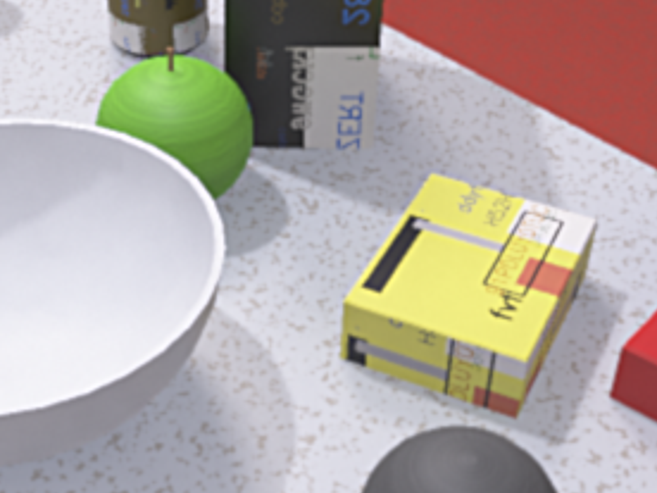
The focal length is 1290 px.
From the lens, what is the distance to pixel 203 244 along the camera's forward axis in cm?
47.2

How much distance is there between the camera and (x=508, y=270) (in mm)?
496

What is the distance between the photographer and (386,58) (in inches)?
26.60

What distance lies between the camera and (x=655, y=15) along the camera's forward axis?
2067 millimetres
